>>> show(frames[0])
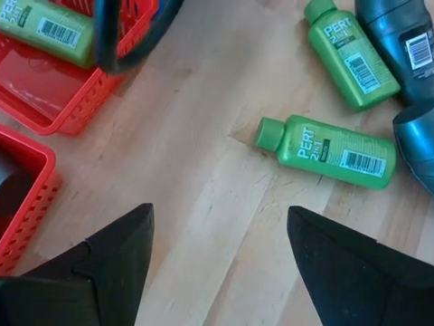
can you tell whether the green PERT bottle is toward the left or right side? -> right
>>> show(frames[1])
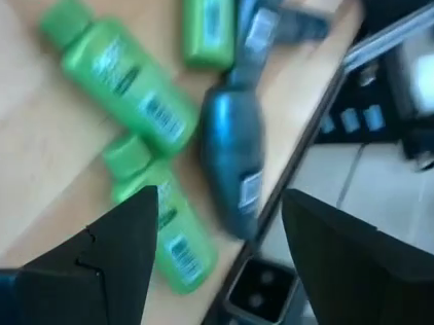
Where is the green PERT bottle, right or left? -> left
